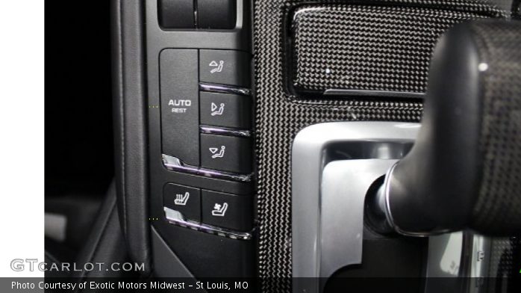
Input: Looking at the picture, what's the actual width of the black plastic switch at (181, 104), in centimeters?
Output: Around 2.1 cm.
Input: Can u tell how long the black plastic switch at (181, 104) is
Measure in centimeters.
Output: Around 6.2 cm.
